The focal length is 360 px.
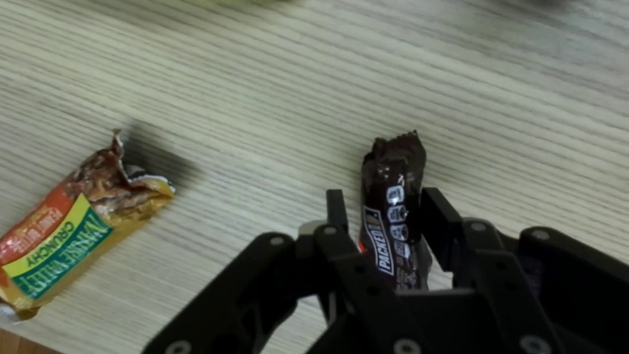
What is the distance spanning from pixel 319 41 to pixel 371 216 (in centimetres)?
8.8

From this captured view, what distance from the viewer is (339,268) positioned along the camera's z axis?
0.097 metres

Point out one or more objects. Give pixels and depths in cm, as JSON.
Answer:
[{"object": "dark wrapped bar", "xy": [393, 169], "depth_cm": 15.2}]

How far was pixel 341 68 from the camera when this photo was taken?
0.576 feet

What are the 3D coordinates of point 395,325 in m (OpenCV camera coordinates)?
(0.016, 0.031, 0.074)

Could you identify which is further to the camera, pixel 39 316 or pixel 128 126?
pixel 39 316

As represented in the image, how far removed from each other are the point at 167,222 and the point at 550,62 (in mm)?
210

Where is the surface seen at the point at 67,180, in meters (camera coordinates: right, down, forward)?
(-0.125, 0.004, 0.178)

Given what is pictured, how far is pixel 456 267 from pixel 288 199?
94mm

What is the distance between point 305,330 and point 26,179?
0.183 m

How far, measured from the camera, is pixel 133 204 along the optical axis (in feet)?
0.590

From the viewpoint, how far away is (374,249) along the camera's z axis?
0.515 feet

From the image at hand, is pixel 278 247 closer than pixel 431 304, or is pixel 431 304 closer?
pixel 431 304

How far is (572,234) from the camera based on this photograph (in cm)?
17.9

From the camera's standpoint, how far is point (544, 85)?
16.7 cm

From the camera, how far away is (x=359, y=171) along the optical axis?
0.605 ft

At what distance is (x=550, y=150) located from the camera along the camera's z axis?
17.2 centimetres

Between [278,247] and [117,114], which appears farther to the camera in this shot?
[117,114]
